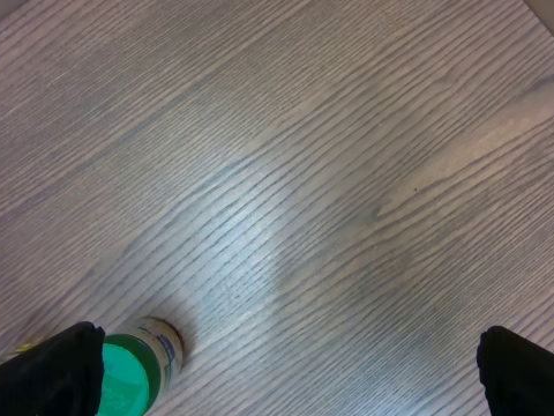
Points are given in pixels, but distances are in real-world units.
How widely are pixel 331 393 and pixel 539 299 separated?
0.715 feet

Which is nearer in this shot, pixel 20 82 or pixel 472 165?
pixel 472 165

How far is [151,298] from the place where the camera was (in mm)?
358

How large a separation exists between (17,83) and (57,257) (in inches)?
6.86

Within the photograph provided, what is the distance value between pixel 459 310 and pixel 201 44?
360mm

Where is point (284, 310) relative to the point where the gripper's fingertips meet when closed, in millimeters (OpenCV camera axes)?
(2, 61, 257)

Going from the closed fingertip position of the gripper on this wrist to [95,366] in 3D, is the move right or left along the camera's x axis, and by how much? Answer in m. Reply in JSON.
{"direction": "left", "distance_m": 0.048}

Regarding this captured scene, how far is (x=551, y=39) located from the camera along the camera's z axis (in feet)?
1.177

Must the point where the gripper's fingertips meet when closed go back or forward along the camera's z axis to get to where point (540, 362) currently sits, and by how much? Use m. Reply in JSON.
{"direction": "back", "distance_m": 0.027}

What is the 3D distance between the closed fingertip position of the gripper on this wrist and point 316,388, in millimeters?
286

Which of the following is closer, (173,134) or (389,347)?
(389,347)

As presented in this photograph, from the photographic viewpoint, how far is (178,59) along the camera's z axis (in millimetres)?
373

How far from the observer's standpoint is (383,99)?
36.2cm

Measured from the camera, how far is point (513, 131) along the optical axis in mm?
354

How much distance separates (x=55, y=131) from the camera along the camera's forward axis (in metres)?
0.373

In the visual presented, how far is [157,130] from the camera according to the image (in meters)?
0.369

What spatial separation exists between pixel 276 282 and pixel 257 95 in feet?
0.595

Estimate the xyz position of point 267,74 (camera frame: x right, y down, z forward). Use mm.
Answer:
(-9, -131, 368)

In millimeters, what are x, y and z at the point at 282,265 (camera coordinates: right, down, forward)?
(5, 54, 355)

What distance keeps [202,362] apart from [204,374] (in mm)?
12

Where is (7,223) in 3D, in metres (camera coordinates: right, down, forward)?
(-0.255, 0.015, 0.369)

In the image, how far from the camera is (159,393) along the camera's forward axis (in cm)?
29.3

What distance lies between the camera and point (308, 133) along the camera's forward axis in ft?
1.189

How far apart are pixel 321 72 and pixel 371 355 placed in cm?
27.6
